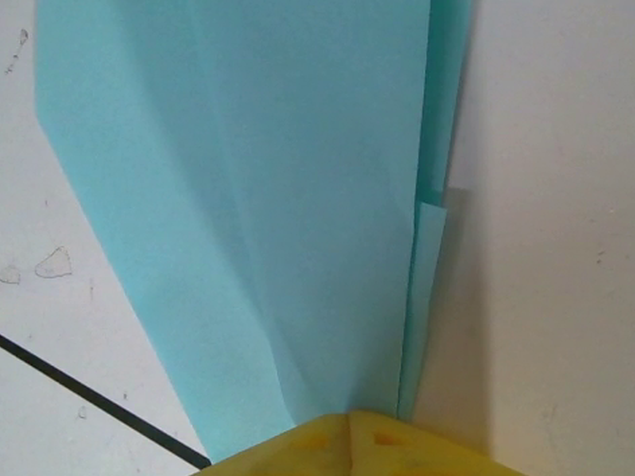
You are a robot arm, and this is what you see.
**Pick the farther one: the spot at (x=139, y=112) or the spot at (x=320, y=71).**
spot at (x=139, y=112)

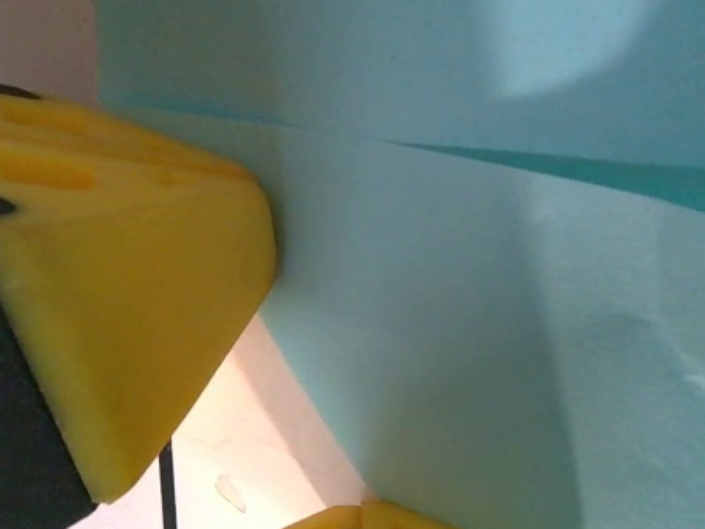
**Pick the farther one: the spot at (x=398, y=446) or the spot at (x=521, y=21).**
spot at (x=398, y=446)

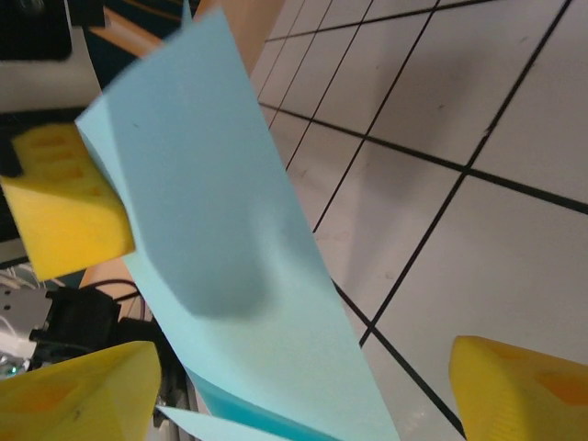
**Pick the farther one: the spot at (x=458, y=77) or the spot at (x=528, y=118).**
spot at (x=458, y=77)

